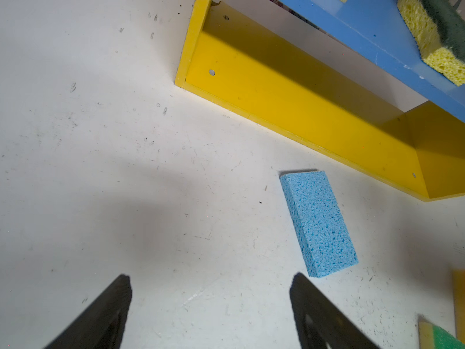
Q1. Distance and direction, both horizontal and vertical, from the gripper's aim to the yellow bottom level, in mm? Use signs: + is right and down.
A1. 52, -84

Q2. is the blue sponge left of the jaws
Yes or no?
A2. no

